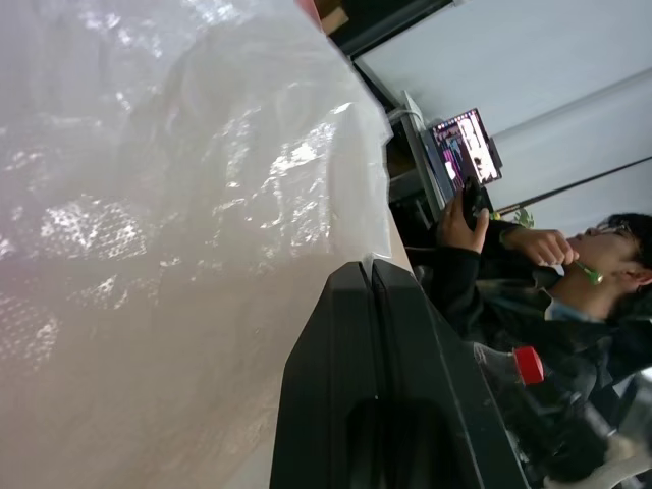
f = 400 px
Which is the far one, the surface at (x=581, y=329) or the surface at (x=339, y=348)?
the surface at (x=581, y=329)
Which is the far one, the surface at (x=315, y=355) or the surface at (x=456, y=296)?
the surface at (x=456, y=296)
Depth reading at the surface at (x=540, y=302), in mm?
around 949 millimeters
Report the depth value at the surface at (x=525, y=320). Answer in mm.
around 931 millimeters
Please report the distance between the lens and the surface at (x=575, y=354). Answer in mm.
around 847 millimeters
